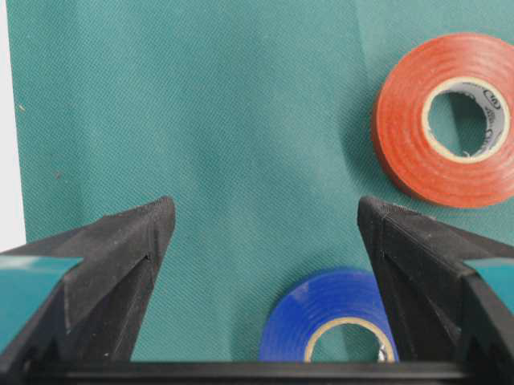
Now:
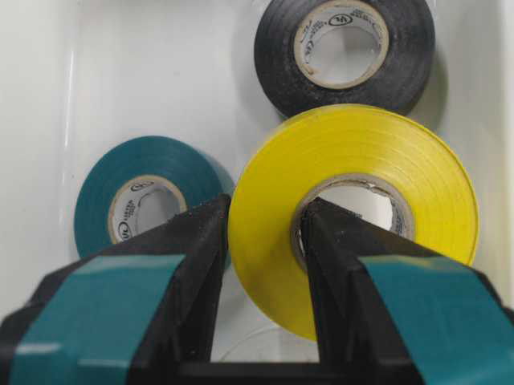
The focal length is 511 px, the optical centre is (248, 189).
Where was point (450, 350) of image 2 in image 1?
on the gripper
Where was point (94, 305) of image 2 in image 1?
on the gripper
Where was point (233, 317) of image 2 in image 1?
out of view
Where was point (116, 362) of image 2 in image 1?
on the gripper
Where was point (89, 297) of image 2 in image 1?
on the gripper
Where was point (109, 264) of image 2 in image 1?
on the gripper
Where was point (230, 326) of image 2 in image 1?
out of view
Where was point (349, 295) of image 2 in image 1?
on the gripper
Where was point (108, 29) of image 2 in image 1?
out of view
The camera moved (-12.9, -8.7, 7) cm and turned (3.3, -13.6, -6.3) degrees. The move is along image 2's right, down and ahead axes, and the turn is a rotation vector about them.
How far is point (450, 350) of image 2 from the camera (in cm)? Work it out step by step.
Match in image 1: it moves with the camera, so can't triangulate
Estimated depth ≈ 6.6 cm
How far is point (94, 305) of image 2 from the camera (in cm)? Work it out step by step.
Match in image 1: it moves with the camera, so can't triangulate
Estimated depth ≈ 7.7 cm
